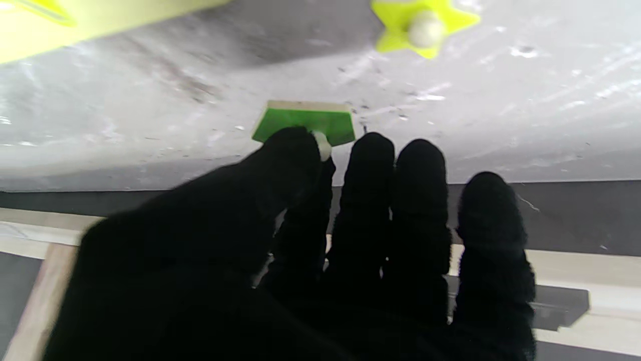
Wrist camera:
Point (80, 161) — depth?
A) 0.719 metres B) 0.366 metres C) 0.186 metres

B)

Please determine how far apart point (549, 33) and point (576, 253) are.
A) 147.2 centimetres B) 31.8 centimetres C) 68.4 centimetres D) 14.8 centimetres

B)

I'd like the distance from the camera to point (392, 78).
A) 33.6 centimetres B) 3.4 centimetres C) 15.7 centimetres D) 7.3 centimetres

C)

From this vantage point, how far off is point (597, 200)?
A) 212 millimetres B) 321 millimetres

B)

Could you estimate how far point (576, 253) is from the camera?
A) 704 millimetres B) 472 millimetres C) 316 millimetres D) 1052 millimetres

C)

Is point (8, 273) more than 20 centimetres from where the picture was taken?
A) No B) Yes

B)

